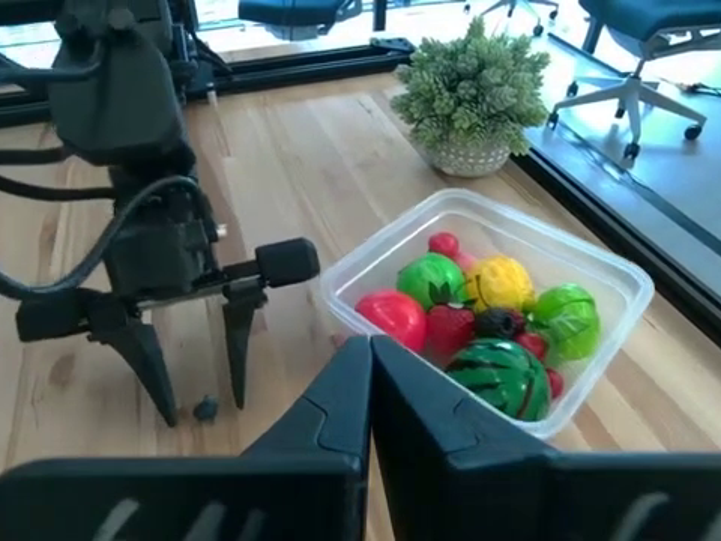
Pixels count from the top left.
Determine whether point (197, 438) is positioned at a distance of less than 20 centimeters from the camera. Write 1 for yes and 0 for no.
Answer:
0
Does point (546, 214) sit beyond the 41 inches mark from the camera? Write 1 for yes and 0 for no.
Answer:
0
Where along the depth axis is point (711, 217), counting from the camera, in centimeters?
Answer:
212.8 centimeters
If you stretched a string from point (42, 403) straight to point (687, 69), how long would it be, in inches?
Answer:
157.0 inches
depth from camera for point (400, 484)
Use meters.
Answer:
0.080 meters
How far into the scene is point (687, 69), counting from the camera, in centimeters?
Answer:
327.3 centimeters
